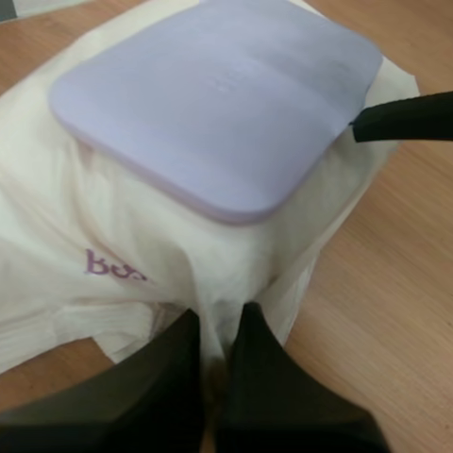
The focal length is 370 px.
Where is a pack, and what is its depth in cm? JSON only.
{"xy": [43, 237], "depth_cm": 12.1}
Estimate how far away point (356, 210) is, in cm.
21.6
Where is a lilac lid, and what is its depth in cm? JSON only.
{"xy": [217, 94], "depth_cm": 11.4}
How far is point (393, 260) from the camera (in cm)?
20.4
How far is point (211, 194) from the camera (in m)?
0.098
